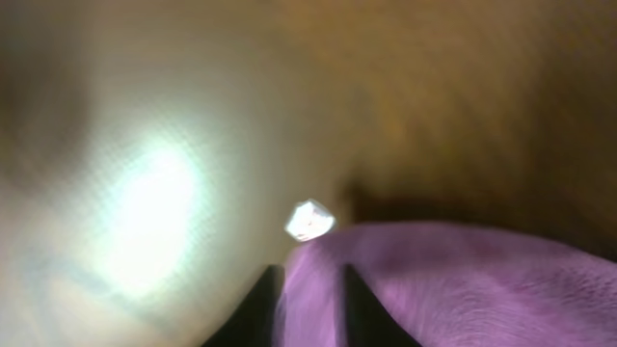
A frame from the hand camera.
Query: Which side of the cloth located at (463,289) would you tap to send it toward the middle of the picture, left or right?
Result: right
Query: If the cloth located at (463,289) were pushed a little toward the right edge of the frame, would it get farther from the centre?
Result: yes
